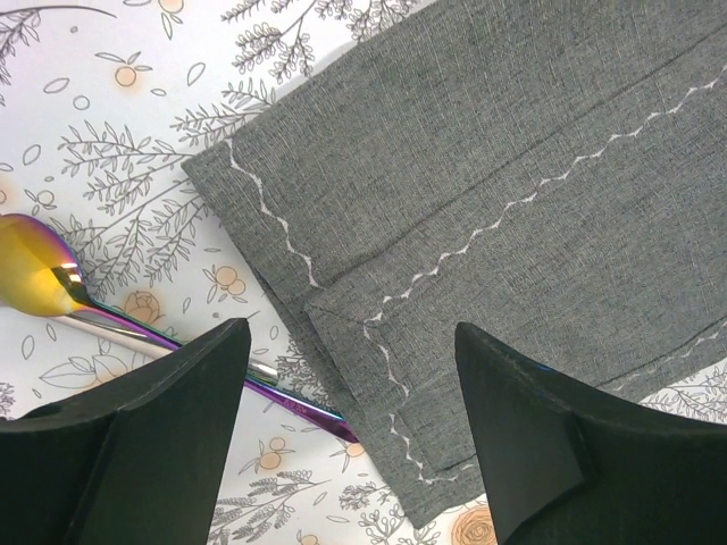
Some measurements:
Prompt: Could you work out the distance between the spot at (703, 340) and the gold-to-purple bowl near (32, 276)?
A) 243 millimeters
B) 359 millimeters
Response: B

Prompt: what depth is the pale silver handle near (128, 338) at
A) 211 millimeters
B) 111 millimeters
C) 58 millimeters
Response: A

Prompt: Is the spot at (543, 242) nearer the camera than the gold-to-purple bowl near (32, 276) is?
A) Yes
B) No
Response: B

Prompt: How much distance lies between the spot at (543, 242) and the pale silver handle near (128, 338), point to point?
A) 214 millimeters
B) 123 millimeters
Response: A

Prompt: what depth is the spot at (703, 340) at
A) 264 millimeters
B) 458 millimeters
Response: A

Prompt: distance camera the spot at (436, 250)
A) 138 millimeters
B) 228 millimeters
Response: B

Prompt: How far does the spot at (403, 512) lie from the point of view of this shot?
A) 155 millimeters
B) 454 millimeters
C) 266 millimeters
Response: C

Prompt: Which is the far one, the spot at (352, 320) or the spot at (255, 454)?
A) the spot at (255, 454)
B) the spot at (352, 320)
Response: A

